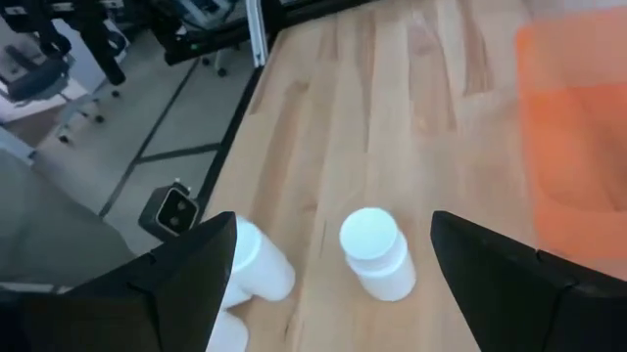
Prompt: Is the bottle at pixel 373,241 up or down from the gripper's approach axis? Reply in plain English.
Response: The gripper should go down.

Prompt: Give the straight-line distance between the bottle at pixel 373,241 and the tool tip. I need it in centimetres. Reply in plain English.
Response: Approximately 9.3 centimetres.

